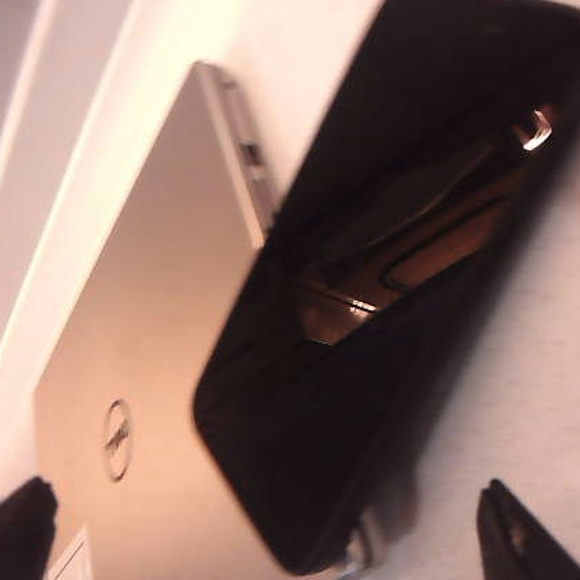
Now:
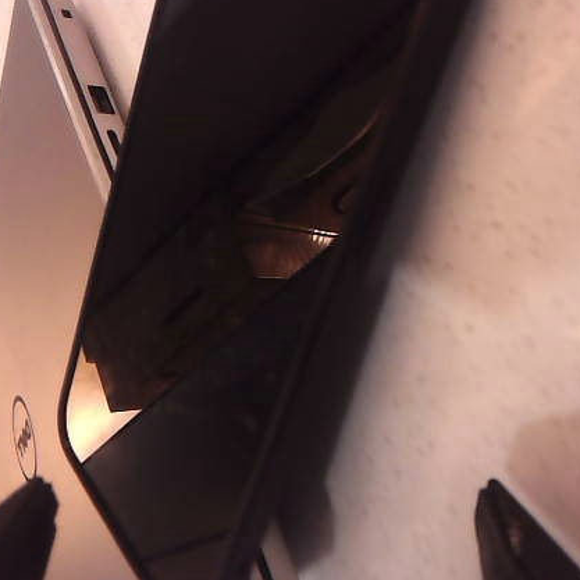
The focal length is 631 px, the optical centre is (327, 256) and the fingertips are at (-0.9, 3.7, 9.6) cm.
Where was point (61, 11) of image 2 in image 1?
[223, 84]
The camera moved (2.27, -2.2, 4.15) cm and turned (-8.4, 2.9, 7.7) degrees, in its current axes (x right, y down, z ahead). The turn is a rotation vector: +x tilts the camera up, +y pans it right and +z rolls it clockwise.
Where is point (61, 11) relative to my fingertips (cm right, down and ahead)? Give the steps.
Match in image 1: (223, 84)
Lens distortion: small
With the camera's turn undone = (223, 84) rotated by (8.4, -2.9, -7.7) degrees = (154, -3)
Shift in x = 154 - 61 = 93 px
Pixels from centre = 154 - 327 = -173 px
Depth = (focal length · move right - pixels from centre · move ahead) / shift = (631 · 2.27 - (-173) · 4.15) / 93 = (1432.37 - (-717.95)) / 93 = 2150.32 / 93 = 23.1 cm
Right of the camera = (x - centre x) · depth / focal length = (61 - 327) · 23.1 / 631 = -9.7 cm
Down from the camera = (y - centre y) · depth / focal length = (11 - 256) · 23.1 / 631 = -9.0 cm
From the fingertips = (right, down, depth) - fingertips = (-9.7, -9.0, 23.1) - (-0.9, 3.7, 9.6) = (-8.8, -12.7, 13.5) cm
Would closing now pinch that exact spot? no
